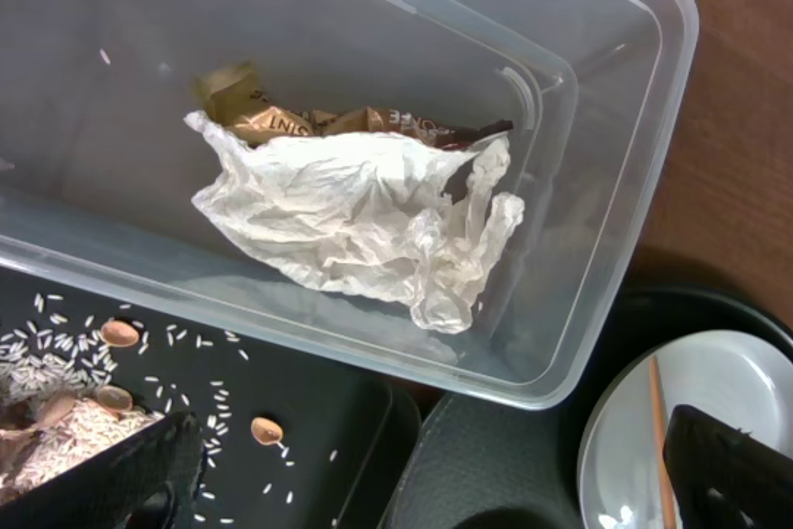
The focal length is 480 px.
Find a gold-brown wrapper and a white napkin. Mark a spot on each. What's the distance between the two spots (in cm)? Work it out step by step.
Gold-brown wrapper: at (320, 121), depth: about 23.8 cm
White napkin: at (364, 221), depth: about 24.6 cm
Gap in the image plane: about 5.3 cm
Depth gap = 24.6 - 23.8 = 0.8 cm
Straight-line distance = sqrt(gap in the image plane^2 + depth gap^2) = sqrt(5.3^2 + 0.8^2) = 5.4 cm
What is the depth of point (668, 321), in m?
0.325
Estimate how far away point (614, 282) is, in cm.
19.6
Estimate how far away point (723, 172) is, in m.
0.331
